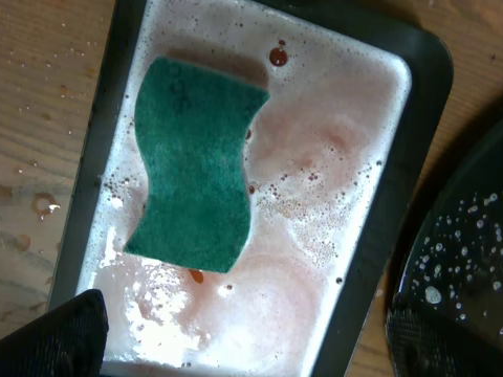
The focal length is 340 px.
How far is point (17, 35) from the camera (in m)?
0.193
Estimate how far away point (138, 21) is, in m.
0.197
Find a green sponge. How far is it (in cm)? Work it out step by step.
Location: (197, 106)
Edges: (178, 264), (206, 69)
Apparent span = √((206 − 178)² + (264 − 69)²) = 197 px
Real span ≈ 12.3 cm
Distance = focal length × real span / apparent span = 340 × 12.3 / 197 = 21.2 cm
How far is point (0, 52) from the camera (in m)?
0.194
